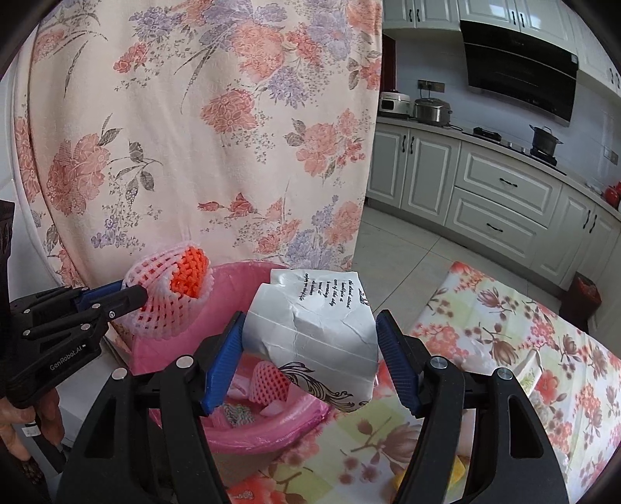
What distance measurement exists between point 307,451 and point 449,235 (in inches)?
68.23

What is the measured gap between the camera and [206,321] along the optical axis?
1.115 feet

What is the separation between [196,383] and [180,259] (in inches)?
5.24

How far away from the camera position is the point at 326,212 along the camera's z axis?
543mm

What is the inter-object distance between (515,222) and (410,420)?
60.55 inches

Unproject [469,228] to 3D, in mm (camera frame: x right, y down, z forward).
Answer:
(1090, -192, 1389)

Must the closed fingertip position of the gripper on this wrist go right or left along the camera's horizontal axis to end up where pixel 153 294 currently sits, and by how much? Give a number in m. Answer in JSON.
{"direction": "left", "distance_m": 0.125}

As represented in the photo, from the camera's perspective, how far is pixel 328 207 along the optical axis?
0.540m

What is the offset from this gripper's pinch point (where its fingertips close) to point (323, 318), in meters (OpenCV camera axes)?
(0.004, -0.009, -0.025)

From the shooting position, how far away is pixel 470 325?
11.99 inches

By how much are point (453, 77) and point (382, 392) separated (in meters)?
2.228

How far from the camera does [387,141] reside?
1.568 m

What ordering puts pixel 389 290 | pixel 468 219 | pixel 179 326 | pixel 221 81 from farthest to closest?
pixel 468 219 > pixel 389 290 > pixel 221 81 > pixel 179 326

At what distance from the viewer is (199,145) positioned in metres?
0.288

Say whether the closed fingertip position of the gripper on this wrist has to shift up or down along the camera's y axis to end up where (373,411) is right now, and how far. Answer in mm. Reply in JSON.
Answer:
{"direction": "down", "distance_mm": 140}

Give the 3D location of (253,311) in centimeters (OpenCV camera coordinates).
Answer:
(-2.6, 2.4, 10.1)

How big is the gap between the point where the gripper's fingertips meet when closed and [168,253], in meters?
0.136

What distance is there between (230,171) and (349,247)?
1.378 feet

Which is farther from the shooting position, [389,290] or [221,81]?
[389,290]

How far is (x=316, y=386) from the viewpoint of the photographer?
0.099 m

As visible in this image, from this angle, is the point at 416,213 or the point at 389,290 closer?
the point at 389,290

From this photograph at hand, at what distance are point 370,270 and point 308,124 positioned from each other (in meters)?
1.066

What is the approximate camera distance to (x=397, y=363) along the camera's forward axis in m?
0.080

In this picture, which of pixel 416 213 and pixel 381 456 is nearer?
pixel 381 456

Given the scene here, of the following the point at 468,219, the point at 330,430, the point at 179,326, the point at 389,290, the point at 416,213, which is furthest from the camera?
the point at 416,213

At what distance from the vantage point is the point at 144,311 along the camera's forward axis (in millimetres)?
156

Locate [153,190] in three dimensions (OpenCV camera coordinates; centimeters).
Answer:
(-22.0, -9.1, 27.0)
